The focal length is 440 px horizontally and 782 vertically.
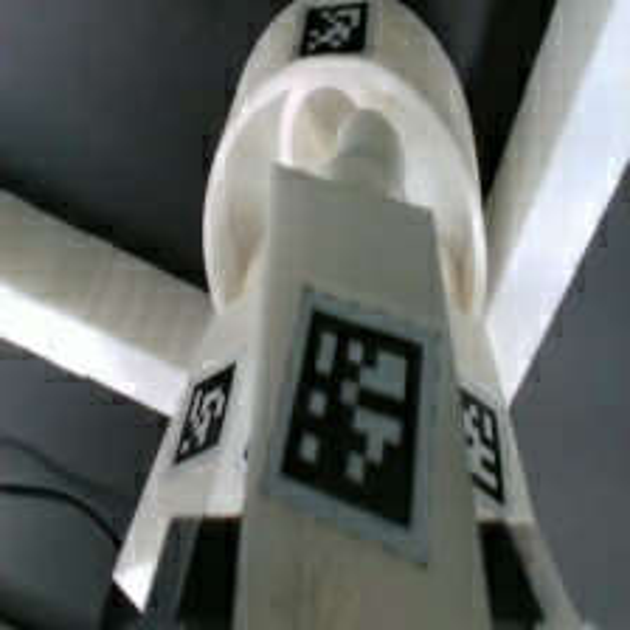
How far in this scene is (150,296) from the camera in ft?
0.669

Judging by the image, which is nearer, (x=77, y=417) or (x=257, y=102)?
(x=257, y=102)

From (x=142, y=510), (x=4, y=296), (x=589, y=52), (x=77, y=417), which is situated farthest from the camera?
(x=77, y=417)

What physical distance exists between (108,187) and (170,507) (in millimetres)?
101

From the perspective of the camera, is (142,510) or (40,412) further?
(40,412)

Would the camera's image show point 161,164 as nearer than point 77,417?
Yes

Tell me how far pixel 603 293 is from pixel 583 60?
0.084m

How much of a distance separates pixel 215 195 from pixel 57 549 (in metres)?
0.271

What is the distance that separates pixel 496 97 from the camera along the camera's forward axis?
15.8cm

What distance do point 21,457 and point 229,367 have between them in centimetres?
22.0

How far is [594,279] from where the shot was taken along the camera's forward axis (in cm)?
18.3

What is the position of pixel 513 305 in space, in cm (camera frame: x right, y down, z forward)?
(6.6, -0.1, 15.2)

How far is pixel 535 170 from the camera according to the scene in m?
0.139

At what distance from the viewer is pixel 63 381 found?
25.8 centimetres

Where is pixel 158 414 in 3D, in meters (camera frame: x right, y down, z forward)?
(-0.093, 0.034, 0.257)

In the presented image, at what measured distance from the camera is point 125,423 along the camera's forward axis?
0.265m

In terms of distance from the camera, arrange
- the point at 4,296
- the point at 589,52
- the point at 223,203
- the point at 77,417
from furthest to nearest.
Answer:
the point at 77,417 > the point at 4,296 > the point at 223,203 > the point at 589,52

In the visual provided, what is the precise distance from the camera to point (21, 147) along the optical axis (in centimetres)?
19.7

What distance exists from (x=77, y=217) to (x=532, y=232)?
192mm

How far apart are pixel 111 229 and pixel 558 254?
0.185m

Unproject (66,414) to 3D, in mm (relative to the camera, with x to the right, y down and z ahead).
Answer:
(-153, 36, 270)

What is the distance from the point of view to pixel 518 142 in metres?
0.154

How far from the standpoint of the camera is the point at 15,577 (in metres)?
0.368
